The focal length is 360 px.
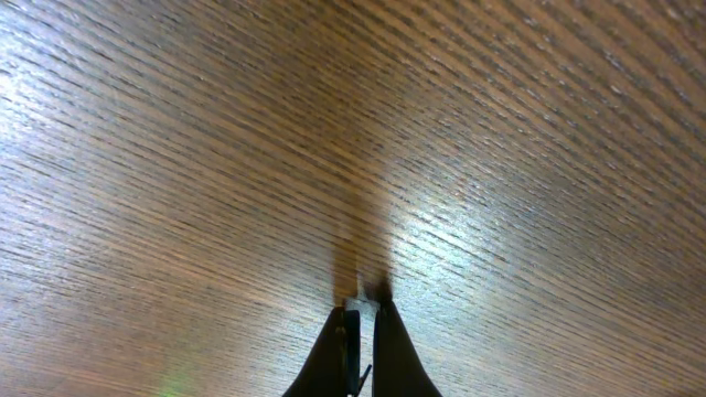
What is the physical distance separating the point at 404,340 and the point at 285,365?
0.179ft

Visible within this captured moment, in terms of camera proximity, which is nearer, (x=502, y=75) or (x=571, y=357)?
(x=502, y=75)

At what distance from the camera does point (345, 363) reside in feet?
0.245

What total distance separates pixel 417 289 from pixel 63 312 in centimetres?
9.7

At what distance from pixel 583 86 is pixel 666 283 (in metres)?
0.065

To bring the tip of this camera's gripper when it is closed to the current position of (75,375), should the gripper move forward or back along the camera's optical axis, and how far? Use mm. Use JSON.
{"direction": "forward", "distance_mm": 22}

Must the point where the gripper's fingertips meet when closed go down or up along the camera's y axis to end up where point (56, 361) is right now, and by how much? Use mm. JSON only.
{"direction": "down", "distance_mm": 17}

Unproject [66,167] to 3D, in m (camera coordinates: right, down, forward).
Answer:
(-0.057, -0.006, 0.071)

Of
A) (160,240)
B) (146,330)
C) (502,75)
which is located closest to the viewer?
(502,75)

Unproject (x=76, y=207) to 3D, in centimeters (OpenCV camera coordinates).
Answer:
(-6.0, 0.2, 7.6)

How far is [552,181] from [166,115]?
75 mm

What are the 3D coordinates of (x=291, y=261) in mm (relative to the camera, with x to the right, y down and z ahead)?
(-15, 15, 86)

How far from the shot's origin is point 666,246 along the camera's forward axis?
0.271ft

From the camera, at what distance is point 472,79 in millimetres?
61

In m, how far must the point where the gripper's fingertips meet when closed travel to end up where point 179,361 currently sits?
0.059

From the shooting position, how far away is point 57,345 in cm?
10.7

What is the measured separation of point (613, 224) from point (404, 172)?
0.050 m

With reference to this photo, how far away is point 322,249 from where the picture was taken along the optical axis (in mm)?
84

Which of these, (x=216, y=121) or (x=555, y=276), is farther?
(x=555, y=276)

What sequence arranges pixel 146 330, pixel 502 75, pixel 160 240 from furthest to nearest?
pixel 146 330 → pixel 160 240 → pixel 502 75

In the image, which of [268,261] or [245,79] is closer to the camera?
[245,79]

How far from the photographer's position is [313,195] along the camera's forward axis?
7.5cm

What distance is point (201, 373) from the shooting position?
4.58 inches

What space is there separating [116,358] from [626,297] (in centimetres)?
14.9

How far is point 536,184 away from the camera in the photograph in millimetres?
73

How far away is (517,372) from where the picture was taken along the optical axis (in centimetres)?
11.5

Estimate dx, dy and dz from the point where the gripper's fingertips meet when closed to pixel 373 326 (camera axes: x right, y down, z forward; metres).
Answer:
(0.007, 0.002, 0.006)
